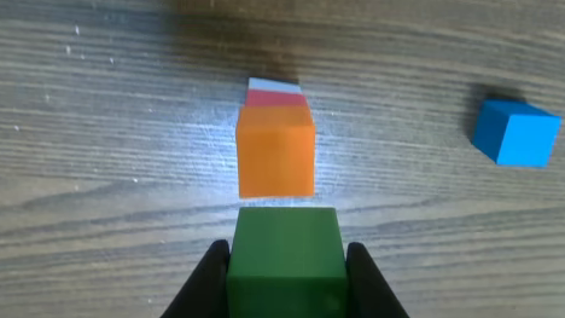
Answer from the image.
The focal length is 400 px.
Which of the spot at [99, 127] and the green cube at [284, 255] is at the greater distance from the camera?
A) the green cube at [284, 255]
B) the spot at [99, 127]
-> B
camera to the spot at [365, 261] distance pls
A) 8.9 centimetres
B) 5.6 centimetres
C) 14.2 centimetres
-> A
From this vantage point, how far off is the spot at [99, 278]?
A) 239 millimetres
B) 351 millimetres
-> A
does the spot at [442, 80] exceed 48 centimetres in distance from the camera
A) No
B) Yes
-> A
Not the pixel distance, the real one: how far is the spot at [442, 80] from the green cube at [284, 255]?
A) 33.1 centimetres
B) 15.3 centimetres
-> B
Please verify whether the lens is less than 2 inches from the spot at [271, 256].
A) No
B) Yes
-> A
